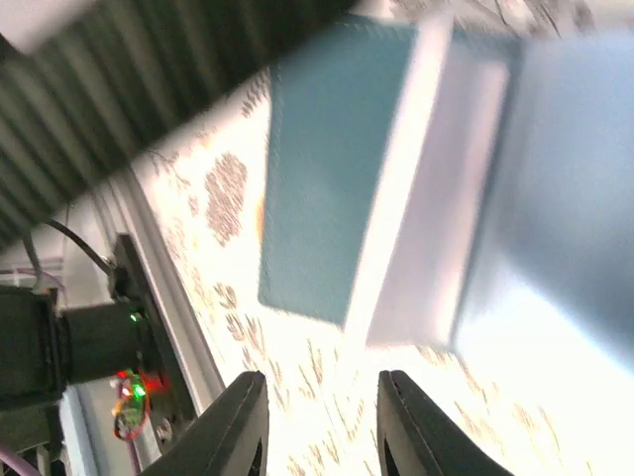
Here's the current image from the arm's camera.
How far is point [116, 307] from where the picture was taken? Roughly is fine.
36 cm
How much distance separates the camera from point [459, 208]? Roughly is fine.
15 cm
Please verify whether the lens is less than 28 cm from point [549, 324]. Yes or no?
Yes
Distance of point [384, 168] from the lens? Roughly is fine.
13 cm
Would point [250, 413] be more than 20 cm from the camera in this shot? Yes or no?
No
